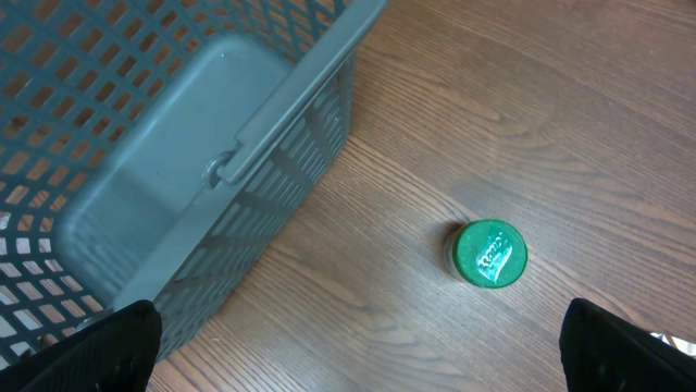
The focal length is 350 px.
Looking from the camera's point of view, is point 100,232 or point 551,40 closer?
point 100,232

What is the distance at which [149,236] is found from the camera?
42.1 cm

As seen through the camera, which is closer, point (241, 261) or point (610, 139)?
point (241, 261)

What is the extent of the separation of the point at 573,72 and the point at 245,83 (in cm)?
41.5

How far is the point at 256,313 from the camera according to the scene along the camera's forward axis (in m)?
0.428

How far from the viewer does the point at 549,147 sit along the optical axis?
16.88 inches

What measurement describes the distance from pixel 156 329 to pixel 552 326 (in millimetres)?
424

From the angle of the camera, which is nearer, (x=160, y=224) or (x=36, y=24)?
(x=36, y=24)

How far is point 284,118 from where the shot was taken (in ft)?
0.625

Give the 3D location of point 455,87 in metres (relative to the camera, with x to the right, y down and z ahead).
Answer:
(0.135, -0.141, 0.453)

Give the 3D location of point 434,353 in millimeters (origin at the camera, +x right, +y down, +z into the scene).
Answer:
(96, 178, 401)

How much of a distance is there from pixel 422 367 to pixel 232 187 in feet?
1.062

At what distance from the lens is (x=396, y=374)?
402 millimetres

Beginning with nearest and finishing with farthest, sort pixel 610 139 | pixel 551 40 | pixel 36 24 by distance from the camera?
pixel 36 24
pixel 610 139
pixel 551 40

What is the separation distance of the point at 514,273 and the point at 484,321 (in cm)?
10.2

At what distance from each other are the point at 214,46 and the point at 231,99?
0.076 meters

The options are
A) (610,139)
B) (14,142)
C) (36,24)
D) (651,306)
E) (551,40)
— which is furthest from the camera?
(551,40)

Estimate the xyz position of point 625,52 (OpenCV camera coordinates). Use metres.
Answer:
(0.347, -0.182, 0.440)

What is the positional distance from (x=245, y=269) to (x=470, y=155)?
0.299m

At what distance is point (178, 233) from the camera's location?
18.4cm

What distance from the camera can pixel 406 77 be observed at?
0.462 m

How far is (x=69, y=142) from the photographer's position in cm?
37.1

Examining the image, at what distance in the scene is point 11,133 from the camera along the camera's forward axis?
0.326m
